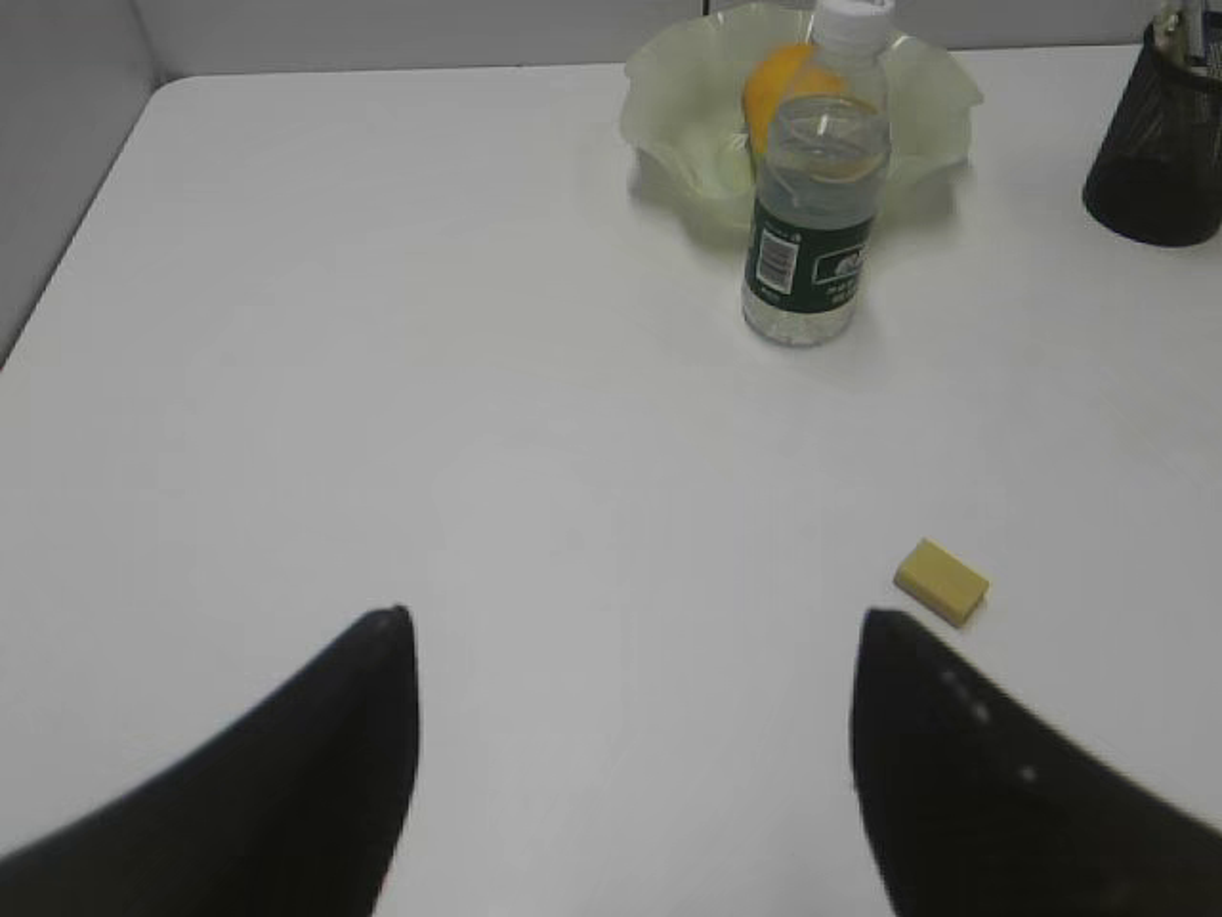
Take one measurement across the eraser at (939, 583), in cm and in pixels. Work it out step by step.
Physical size ≈ 2.2 cm
Opposite edges: (925, 604), (956, 560)
Size in the image = √((956 - 925)² + (604 - 560)²) = 54 px
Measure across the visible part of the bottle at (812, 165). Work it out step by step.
Physical size ≈ 5.4 cm
Opposite edges: (765, 155), (882, 182)
Size in the image = √((882 - 765)² + (182 - 155)²) = 120 px
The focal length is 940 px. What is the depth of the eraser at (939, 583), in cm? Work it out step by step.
Depth = focal length · physical size / size in the image = 940 · 2.2 / 54 = 38.3 cm
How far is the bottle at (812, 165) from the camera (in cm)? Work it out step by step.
Depth = focal length · physical size / size in the image = 940 · 5.4 / 120 = 42.3 cm
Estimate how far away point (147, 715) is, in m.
0.359
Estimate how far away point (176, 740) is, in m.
0.352
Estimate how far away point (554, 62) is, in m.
0.685
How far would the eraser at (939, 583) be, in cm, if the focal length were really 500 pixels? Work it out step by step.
Depth = focal length · physical size / size in the image = 500 · 2.2 / 54 = 20.4 cm
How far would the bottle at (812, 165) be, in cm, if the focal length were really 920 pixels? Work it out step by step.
Depth = focal length · physical size / size in the image = 920 · 5.4 / 120 = 41.4 cm
